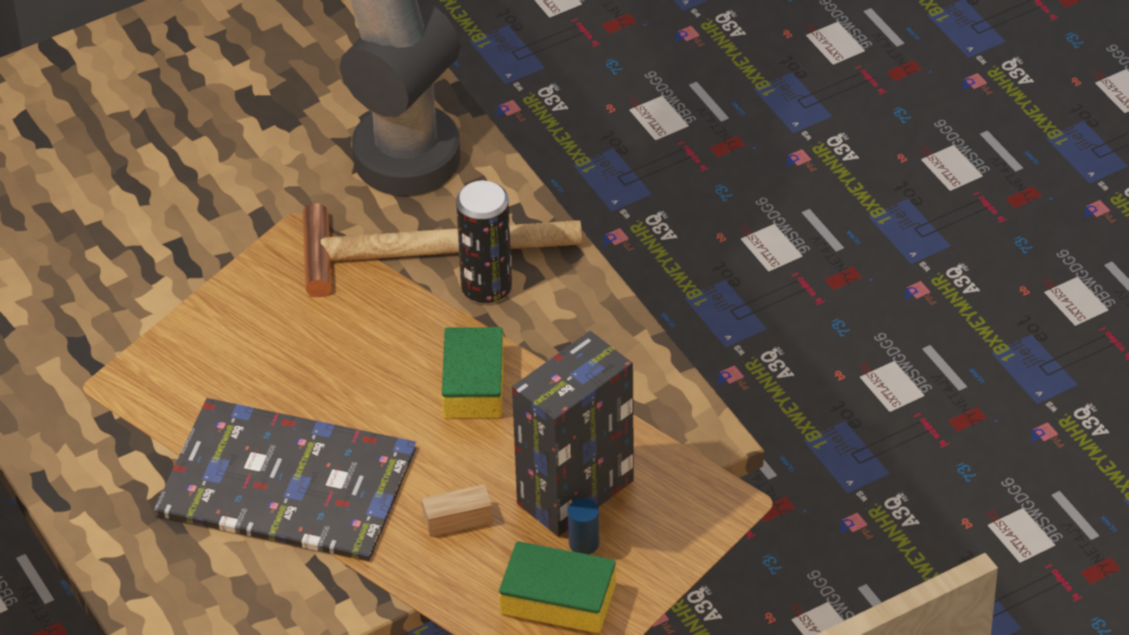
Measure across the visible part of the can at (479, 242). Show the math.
Physical span ~ 5.2 cm
Edge pixels: (458, 243), (509, 241)
Span in pixels = sqrt((509 - 458)**2 + (243 - 241)**2) = 51 px
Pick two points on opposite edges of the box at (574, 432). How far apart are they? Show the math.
Physical span ~ 12.2 cm
Edge pixels: (513, 434), (633, 432)
Span in pixels = sqrt((633 - 513)**2 + (434 - 432)**2) = 120 px
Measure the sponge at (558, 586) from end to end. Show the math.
Physical span ~ 10.4 cm
Edge pixels: (504, 576), (611, 597)
Span in pixels = sqrt((611 - 504)**2 + (597 - 576)**2) = 109 px
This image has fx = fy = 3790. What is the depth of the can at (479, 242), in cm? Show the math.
Depth = focal length * physical span / span in pixels = 3790 * 5.2 / 51 = 386.4 cm
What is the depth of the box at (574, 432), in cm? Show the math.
Depth = focal length * physical span / span in pixels = 3790 * 12.2 / 120 = 385.3 cm
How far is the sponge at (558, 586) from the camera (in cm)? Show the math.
Depth = focal length * physical span / span in pixels = 3790 * 10.4 / 109 = 361.6 cm
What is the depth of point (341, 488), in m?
3.717
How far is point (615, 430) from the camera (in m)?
3.649
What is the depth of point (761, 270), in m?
4.749
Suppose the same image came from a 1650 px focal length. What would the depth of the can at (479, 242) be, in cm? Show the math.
Depth = focal length * physical span / span in pixels = 1650 * 5.2 / 51 = 168.2 cm
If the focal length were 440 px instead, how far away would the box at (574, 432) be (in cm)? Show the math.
Depth = focal length * physical span / span in pixels = 440 * 12.2 / 120 = 44.7 cm
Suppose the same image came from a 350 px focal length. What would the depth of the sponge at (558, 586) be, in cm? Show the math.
Depth = focal length * physical span / span in pixels = 350 * 10.4 / 109 = 33.4 cm
